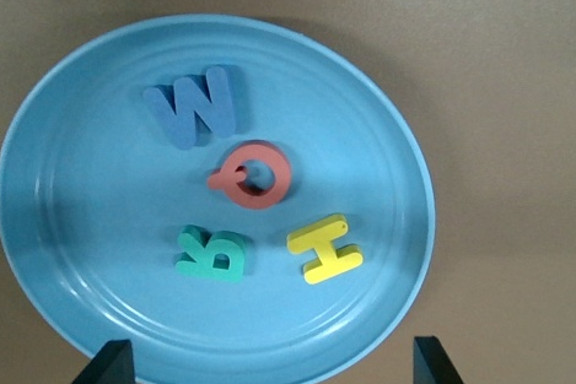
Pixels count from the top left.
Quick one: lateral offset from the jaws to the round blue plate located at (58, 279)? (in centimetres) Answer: For the round blue plate located at (58, 279): 11.2 cm left.
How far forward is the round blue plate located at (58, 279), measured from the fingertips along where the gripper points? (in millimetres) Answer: 72 mm more.
